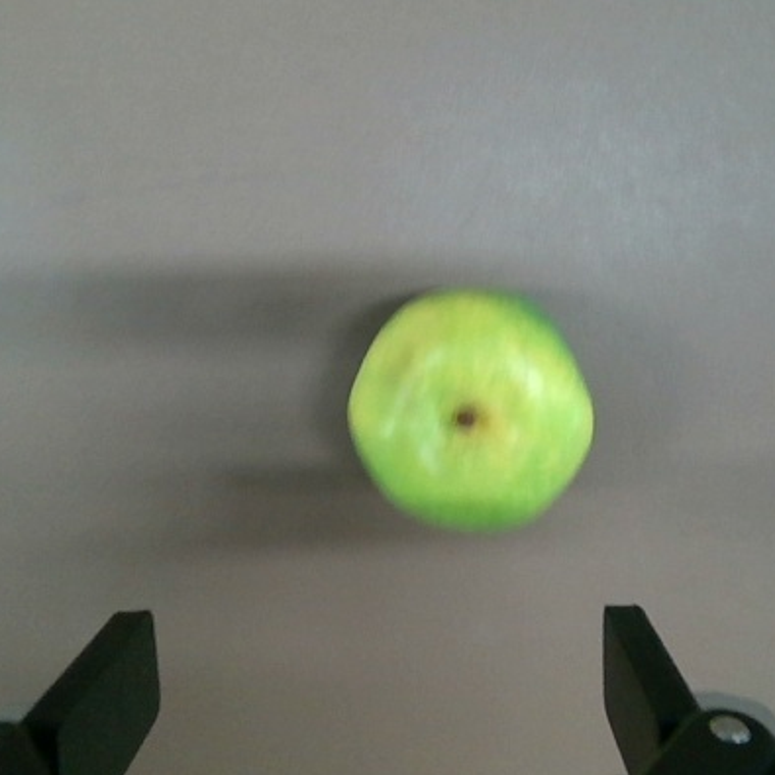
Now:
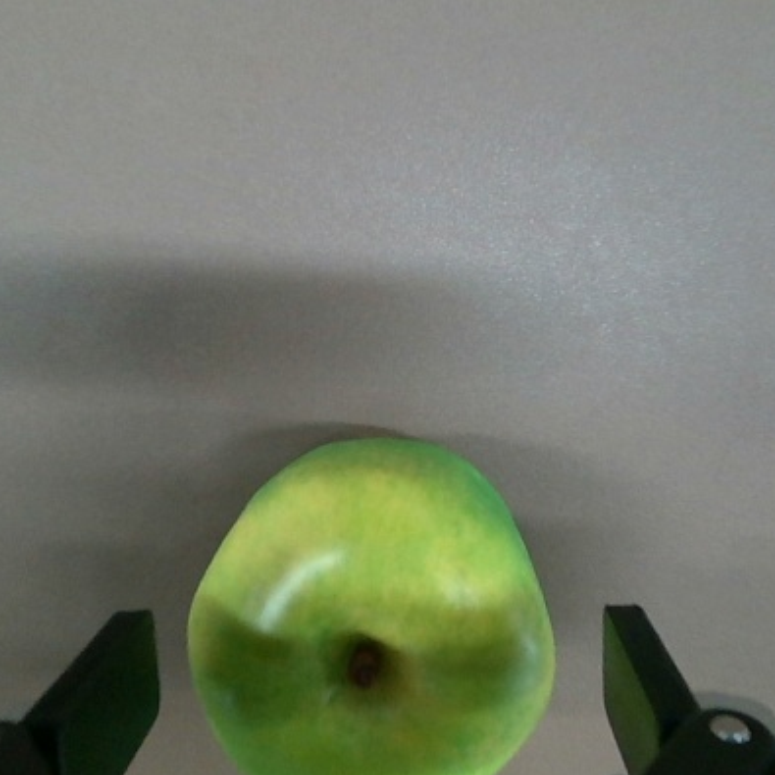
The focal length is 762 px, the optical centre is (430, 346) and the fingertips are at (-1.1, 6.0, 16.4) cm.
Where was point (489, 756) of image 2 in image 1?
[553, 473]
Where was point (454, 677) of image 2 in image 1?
[524, 419]
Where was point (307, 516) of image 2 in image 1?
[421, 323]
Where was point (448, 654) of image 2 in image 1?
[518, 404]
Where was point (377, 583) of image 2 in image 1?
[470, 361]
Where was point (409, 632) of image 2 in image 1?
[492, 391]
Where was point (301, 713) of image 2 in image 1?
[431, 444]
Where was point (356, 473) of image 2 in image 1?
[449, 296]
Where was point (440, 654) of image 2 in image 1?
[513, 404]
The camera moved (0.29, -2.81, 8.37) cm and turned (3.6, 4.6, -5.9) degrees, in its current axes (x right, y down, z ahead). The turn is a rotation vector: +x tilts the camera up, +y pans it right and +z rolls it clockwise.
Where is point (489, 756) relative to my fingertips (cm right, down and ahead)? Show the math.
In image 1: (553, 473)
Lens distortion: small
Without the rotation = (553, 473) rotated by (-3.6, -4.6, 5.9) degrees = (476, 530)
Parallax in y = 530 - 756 = -226 px
Pixels from centre = 530 - 346 = 184 px
Depth = (focal length × move down - pixels from centre × move ahead) / parallax = (762 × (-2.81) - 184 × 8.37) / (-226) = (-2141.22 - 1540.08) / (-226) = -3681.3 / (-226) = 16.3 cm
Right of the camera = (x - centre x) × depth / focal length = (489 - 430) × 16.3 / 762 = 1.3 cm
Down from the camera = (y - centre y) × depth / focal length = (756 - 346) × 16.3 / 762 = 8.8 cm
From the fingertips = (right, down, depth) - fingertips = (1.3, 8.8, 16.3) - (-1.1, 6.0, 16.4) = (2.4, 2.8, -0.1) cm
Between the fingers? no
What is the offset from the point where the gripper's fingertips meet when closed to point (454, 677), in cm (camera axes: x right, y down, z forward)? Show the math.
In image 1: (524, 419)
Lens distortion: small
Without the rotation = (524, 419) rotated by (-3.6, -4.6, 5.9) degrees = (453, 473)
Parallax in y = 473 - 677 = -204 px
Pixels from centre = 473 - 346 = 127 px
Depth = (focal length × move down - pixels from centre × move ahead) / parallax = (762 × (-2.81) - 127 × 8.37) / (-204) = (-2141.22 - 1062.99) / (-204) = -3204.21 / (-204) = 15.7 cm
Right of the camera = (x - centre x) × depth / focal length = (454 - 430) × 15.7 / 762 = 0.5 cm
Down from the camera = (y - centre y) × depth / focal length = (677 - 346) × 15.7 / 762 = 6.8 cm
From the fingertips = (right, down, depth) - fingertips = (0.5, 6.8, 15.7) - (-1.1, 6.0, 16.4) = (1.6, 0.8, -0.7) cm
Between the fingers? yes
